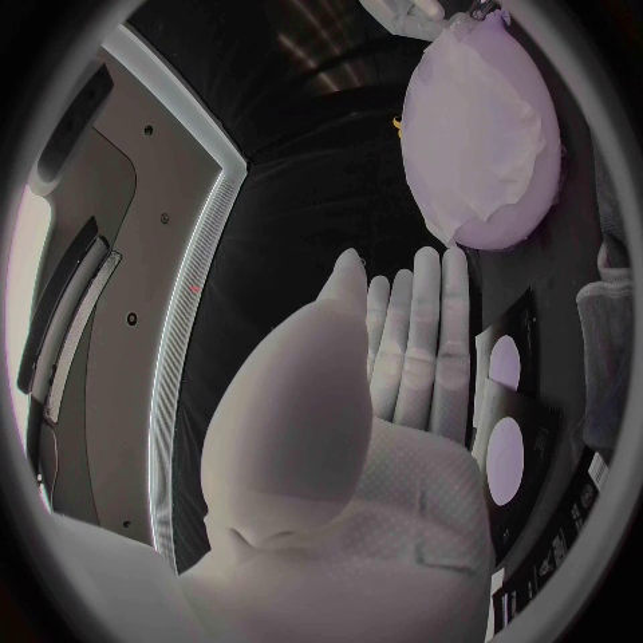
Prompt: Would point (x=296, y=208) be more than 90 in from the camera in this shot?
Response: no

Prompt: Point (x=306, y=220) or point (x=281, y=157), which one's closer?
Response: point (x=306, y=220)

Prompt: Of point (x=261, y=186) and point (x=276, y=281), which one is farther from the camera?
Response: point (x=261, y=186)

Prompt: What's the camera depth reading for point (x=235, y=133)? Use inches. Digits only.
Response: 41.0

Prompt: depth from camera for point (x=188, y=259)
Use inches. Digits only.
Response: 41.3

